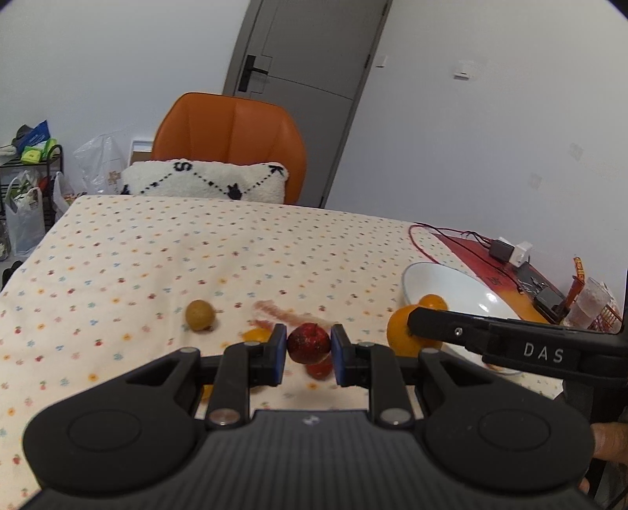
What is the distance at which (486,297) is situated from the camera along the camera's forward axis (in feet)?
1.248

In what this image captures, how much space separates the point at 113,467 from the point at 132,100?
188.1cm

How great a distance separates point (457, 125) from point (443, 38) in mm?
548

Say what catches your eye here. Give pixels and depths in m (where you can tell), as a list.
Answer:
- brown kiwi (200, 315): 0.229 m
- pinkish blurred strip (283, 312): 0.268 m
- dark red fruit (309, 342): 0.136 m
- orange chair (232, 130): 0.829 m
- small orange (257, 336)
- white cushion (208, 179): 0.719 m

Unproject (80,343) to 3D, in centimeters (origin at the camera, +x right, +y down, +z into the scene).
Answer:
(-18.6, 6.5, 17.5)

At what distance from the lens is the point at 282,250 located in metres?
0.391

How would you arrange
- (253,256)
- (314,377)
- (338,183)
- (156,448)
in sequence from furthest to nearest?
(338,183)
(253,256)
(314,377)
(156,448)

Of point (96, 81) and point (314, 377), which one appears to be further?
point (96, 81)

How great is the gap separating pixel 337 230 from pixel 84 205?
0.421m

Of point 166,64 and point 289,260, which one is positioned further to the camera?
point 166,64

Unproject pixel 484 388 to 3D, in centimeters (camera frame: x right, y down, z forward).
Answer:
(4.7, 3.4, 6.3)

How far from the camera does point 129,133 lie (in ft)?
4.553

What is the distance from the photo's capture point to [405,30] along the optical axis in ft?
4.227

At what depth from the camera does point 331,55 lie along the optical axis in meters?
1.528

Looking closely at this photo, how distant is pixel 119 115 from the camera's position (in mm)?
1294

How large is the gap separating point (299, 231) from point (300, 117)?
1.555 meters

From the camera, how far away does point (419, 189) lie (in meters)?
1.312

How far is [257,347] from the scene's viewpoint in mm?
106
